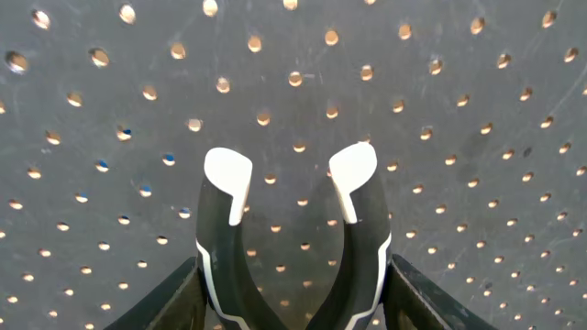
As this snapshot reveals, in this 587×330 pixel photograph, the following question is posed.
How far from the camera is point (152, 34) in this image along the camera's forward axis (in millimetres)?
98

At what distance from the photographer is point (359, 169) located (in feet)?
0.258

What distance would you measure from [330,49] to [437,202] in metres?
0.088

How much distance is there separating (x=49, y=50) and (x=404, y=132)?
13.2 centimetres

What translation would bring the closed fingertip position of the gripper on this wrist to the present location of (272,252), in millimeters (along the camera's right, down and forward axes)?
(-7, 6, 47)

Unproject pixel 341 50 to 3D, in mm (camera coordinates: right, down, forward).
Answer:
(19, -41, 106)

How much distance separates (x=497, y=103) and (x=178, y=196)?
13.8cm

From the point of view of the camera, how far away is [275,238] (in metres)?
0.140

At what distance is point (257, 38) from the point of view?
0.334ft

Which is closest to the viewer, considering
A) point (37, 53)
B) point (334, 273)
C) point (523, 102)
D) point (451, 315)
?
point (451, 315)

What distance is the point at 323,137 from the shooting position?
120mm

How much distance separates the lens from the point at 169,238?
13.5cm

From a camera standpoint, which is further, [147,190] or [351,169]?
[147,190]

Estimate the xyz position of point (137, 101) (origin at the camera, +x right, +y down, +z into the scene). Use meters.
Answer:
(-0.055, -0.023, 0.107)

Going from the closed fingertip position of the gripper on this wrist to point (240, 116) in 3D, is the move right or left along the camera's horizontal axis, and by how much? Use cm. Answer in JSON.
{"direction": "left", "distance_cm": 1.8}

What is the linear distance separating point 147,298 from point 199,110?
0.066 m

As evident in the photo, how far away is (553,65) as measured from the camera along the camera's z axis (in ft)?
0.381

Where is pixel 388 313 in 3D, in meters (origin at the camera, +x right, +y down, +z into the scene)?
(0.027, 0.039, 0.078)

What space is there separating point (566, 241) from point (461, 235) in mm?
64

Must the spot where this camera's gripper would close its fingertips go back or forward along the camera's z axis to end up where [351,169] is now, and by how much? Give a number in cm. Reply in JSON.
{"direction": "back", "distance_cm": 1.7}

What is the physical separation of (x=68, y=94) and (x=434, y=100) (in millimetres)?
136

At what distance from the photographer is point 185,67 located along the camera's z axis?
104 mm

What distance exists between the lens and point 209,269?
8.5 cm

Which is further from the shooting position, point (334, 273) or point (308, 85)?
point (334, 273)

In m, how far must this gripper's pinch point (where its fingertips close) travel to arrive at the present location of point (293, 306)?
0.078

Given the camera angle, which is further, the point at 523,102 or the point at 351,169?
the point at 523,102

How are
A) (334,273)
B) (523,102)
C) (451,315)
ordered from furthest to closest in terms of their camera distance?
(334,273) → (523,102) → (451,315)
